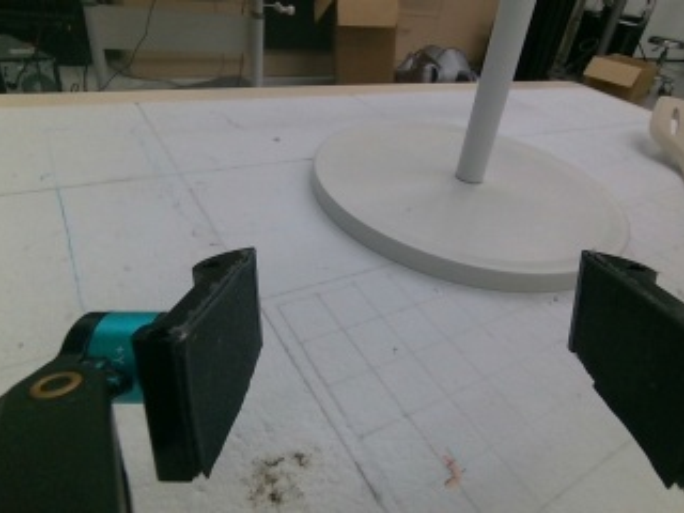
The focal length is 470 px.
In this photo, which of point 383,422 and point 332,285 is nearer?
point 383,422

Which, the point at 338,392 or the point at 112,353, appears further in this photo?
the point at 338,392

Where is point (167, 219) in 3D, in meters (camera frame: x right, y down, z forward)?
(-0.092, -0.020, 0.254)

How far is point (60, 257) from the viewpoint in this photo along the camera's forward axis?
219 millimetres

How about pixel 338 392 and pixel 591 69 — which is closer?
pixel 338 392

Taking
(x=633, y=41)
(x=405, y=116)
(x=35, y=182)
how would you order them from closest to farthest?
(x=35, y=182)
(x=405, y=116)
(x=633, y=41)

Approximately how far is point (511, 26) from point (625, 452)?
0.218m

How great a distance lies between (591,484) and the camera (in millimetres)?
151

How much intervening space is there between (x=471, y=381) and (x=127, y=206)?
0.658 feet

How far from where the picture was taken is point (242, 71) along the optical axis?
2.156 meters

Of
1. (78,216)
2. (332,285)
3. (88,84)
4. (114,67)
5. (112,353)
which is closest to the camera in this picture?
(112,353)

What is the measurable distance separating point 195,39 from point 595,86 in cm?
224.6

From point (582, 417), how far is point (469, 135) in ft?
0.605

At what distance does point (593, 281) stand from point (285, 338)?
0.127m

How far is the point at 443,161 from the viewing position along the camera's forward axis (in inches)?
13.11

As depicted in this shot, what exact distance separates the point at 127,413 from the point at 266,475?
1.94 inches

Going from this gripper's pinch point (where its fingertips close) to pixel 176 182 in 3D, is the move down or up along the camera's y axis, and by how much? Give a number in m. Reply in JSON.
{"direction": "up", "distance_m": 0.052}

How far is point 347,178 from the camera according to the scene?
0.291m

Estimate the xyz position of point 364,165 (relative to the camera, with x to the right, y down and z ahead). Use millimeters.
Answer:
(15, -61, 310)

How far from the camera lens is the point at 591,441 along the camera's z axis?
0.165 meters

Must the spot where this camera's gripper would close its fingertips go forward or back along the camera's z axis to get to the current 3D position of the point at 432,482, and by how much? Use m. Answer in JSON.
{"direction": "forward", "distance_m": 0.035}

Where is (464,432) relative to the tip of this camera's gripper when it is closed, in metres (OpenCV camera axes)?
(0.027, 0.056, 0.051)

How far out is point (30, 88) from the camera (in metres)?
1.447

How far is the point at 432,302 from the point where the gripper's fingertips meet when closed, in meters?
0.112

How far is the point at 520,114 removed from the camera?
0.499 metres

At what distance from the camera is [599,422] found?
0.566 ft

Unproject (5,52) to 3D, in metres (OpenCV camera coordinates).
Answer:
(-0.973, -0.592, 1.402)
